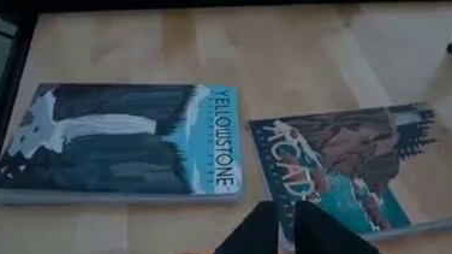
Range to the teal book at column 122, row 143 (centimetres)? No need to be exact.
roughly 38 cm
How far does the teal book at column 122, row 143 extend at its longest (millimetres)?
roughly 219 mm
